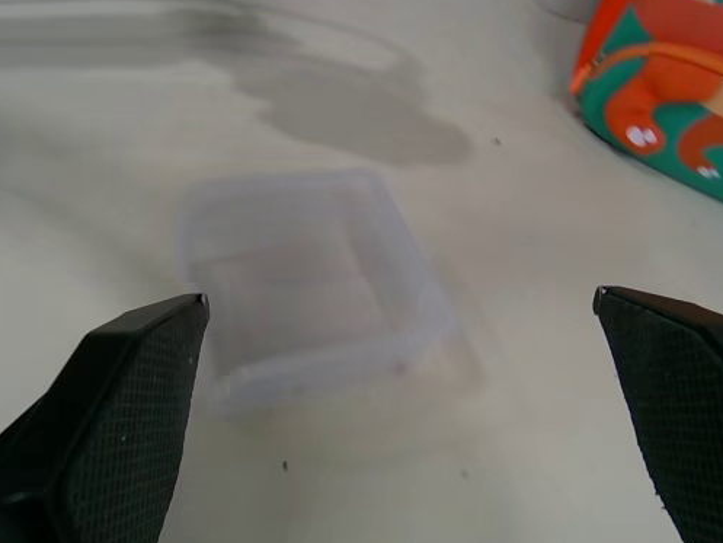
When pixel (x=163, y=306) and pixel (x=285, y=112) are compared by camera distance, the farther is pixel (x=285, y=112).
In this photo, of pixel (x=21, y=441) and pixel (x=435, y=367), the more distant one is pixel (x=435, y=367).
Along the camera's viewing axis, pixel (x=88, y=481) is 6.1 cm out.
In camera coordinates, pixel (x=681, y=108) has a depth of 38.9 cm.
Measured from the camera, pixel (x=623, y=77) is 40.2 cm away.
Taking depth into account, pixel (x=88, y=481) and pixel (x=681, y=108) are 43.4 cm apart.
